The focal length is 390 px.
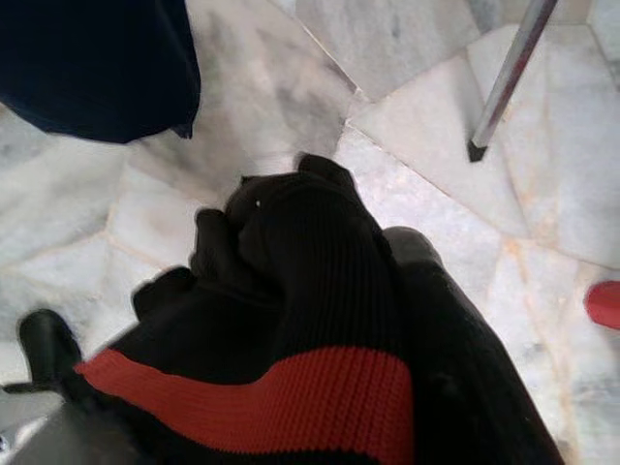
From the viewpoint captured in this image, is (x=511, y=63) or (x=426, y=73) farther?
(x=426, y=73)

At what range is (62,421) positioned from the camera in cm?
9.1

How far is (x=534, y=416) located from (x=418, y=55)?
68.9cm

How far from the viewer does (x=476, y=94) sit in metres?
0.667

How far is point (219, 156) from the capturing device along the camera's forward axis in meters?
0.629

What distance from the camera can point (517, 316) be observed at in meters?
0.683

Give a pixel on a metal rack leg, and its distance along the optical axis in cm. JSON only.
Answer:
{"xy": [504, 81], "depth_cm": 53.9}

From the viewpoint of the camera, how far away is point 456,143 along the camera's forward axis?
26.16 inches

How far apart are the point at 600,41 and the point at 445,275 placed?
854mm

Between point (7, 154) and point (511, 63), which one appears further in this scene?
point (7, 154)

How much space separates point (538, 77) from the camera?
2.228 feet

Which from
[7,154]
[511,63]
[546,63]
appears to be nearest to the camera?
[511,63]

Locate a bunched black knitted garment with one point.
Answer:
(320, 321)

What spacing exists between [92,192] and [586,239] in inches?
32.85

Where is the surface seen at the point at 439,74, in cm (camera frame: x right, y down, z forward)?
(21.5, -26.3, 66.0)

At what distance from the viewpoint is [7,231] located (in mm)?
604

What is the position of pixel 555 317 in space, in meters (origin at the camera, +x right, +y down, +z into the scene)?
(0.428, 0.152, 0.690)

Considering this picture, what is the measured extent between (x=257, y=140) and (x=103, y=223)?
0.900 feet

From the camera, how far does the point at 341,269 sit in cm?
6.4
